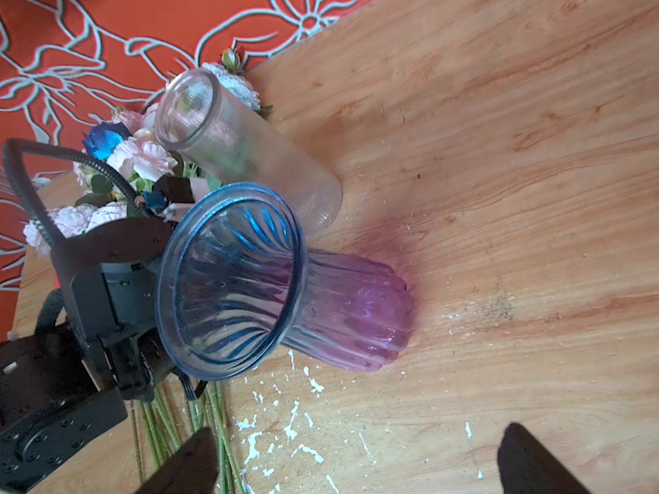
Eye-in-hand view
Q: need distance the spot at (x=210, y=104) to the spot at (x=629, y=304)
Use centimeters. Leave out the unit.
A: 37.2
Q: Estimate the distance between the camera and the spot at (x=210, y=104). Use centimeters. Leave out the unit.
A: 27.5
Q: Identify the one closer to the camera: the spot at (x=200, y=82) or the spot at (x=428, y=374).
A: spot at (x=200, y=82)
